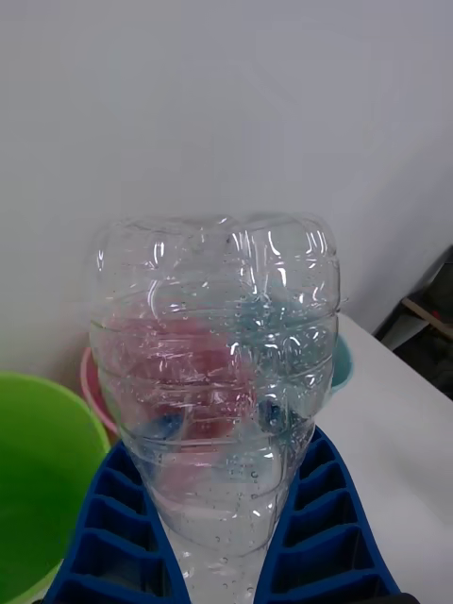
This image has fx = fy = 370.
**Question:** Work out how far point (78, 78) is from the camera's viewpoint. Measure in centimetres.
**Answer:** Point (78, 78) sits about 26.0 centimetres away.

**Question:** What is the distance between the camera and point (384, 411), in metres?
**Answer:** Somewhere near 0.730 metres.

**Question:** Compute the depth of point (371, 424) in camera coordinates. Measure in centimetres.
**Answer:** Depth: 69.3 centimetres.

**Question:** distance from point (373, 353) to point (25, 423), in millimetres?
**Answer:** Estimated: 767 millimetres.

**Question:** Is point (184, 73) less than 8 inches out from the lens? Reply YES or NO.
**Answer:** NO

